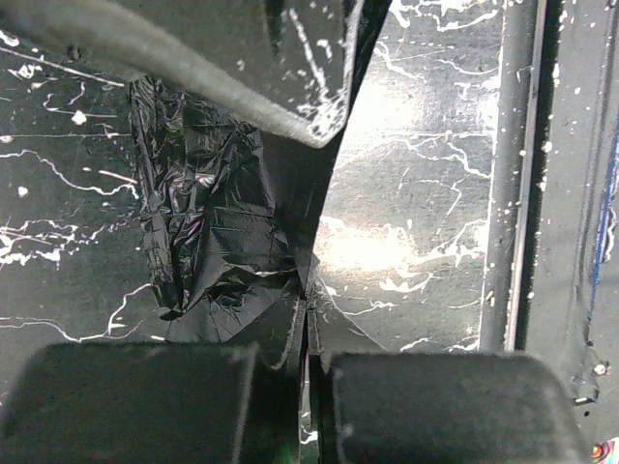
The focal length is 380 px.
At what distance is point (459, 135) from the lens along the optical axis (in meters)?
0.253

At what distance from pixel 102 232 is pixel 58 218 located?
0.023 meters

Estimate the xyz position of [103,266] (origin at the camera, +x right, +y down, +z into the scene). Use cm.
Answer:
(-11.9, 1.8, 21.4)

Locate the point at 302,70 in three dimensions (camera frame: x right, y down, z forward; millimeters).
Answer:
(-2, -31, 69)

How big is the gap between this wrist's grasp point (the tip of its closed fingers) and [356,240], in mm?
106

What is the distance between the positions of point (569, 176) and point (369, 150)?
0.162 meters

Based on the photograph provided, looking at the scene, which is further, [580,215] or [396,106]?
[580,215]

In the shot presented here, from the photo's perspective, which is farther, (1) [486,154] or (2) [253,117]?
(1) [486,154]

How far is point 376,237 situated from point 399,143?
0.063 metres

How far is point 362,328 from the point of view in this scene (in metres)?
0.091

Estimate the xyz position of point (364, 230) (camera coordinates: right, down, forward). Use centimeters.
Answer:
(3.5, -0.3, 24.9)

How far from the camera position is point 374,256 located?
0.837 feet

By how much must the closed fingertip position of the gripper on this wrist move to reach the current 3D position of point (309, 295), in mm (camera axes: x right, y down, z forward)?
(1, -1, -36)

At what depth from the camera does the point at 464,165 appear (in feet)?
0.847

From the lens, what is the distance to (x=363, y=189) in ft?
0.798

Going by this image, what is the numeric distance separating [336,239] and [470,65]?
0.144 metres

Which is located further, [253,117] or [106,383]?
[253,117]

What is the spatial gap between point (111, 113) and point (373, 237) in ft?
0.560

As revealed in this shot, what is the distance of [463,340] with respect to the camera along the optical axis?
0.290 meters

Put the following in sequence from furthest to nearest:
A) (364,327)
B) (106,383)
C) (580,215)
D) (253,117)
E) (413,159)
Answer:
(580,215), (413,159), (364,327), (253,117), (106,383)

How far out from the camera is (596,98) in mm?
270

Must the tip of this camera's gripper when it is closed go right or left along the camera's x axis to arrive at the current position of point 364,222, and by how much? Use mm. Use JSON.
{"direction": "right", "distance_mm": 37}

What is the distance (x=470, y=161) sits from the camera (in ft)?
0.849

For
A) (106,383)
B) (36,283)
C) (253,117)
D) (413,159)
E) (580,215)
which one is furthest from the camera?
(580,215)

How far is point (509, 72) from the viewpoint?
255mm

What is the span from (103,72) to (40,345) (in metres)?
0.157

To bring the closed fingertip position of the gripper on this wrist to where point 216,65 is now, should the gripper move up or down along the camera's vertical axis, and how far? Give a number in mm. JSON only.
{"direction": "up", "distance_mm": 43}
